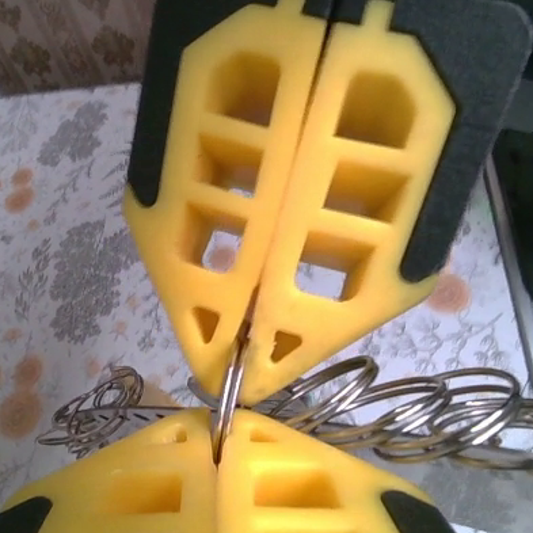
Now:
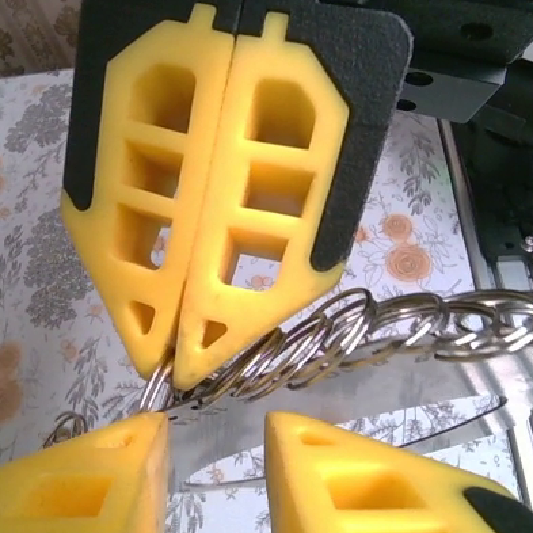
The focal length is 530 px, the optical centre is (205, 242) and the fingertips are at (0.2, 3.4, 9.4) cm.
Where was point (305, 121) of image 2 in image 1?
[401, 119]
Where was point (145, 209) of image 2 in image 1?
[216, 207]
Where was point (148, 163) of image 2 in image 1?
[214, 161]
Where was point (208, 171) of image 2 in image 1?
[290, 169]
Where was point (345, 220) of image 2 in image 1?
[442, 228]
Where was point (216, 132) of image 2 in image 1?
[301, 126]
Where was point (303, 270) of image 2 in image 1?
[391, 281]
